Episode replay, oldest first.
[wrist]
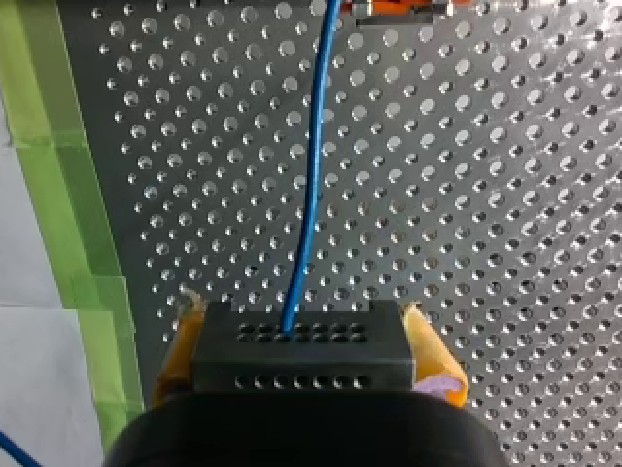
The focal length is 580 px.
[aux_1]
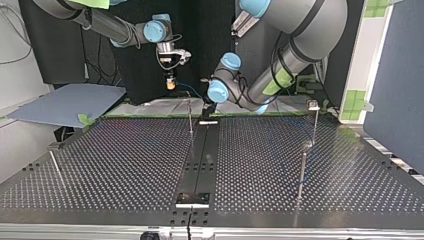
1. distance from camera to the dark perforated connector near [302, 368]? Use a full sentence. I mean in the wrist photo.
Relative to the camera, the dark perforated connector near [302, 368] sits at a depth of 11.2cm.
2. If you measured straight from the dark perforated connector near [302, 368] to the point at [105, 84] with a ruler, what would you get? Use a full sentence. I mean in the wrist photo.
As the crow flies, the dark perforated connector near [302, 368] to the point at [105, 84] is 30.2cm.
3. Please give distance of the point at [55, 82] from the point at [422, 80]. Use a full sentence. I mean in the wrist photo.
The point at [55, 82] and the point at [422, 80] sit about 22.4cm from each other.
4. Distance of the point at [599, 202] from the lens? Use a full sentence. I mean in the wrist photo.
Seen from the camera, the point at [599, 202] lies at a depth of 36.2cm.
